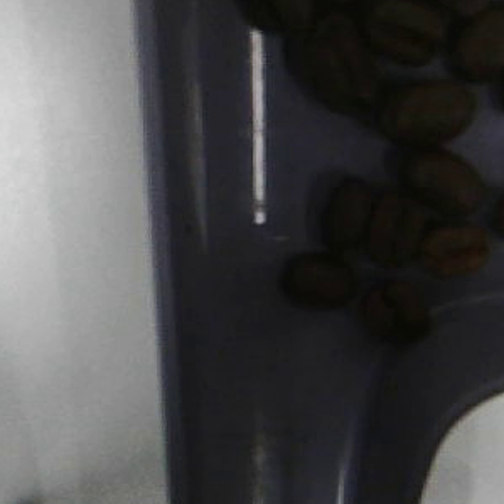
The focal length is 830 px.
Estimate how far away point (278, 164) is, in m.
0.121
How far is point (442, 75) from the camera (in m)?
0.120
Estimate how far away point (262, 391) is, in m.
0.137
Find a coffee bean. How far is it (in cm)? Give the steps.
Location: (459, 120)
Opposite edges: (381, 112), (476, 112)
Apparent span = 476 - 381 = 95 px
Actual span: about 1.4 cm
Distance = focal length * actual span / apparent span = 830 * 1.4 / 95 = 12.2 cm
